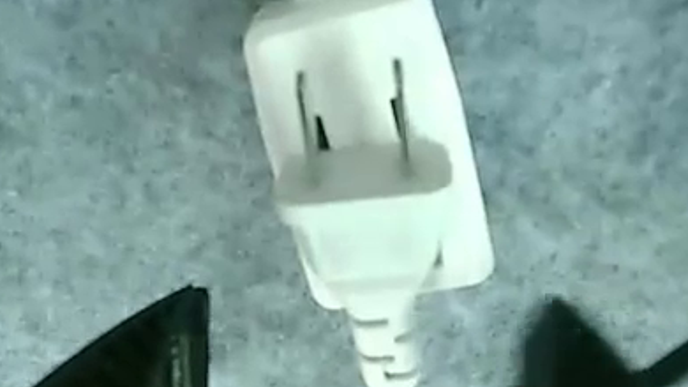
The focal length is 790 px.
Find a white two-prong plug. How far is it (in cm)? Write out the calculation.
Pixel: (360, 115)
Opposite edges: (275, 185), (470, 142)
Apparent size = sqrt((470 - 275)^2 + (185 - 142)^2) = 200 px
Actual size: about 3.0 cm
Distance from the camera = focal length * actual size / apparent size = 790 * 3.0 / 200 = 11.8 cm
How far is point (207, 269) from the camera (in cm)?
15.3
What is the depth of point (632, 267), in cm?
14.4
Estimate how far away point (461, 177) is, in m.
0.122
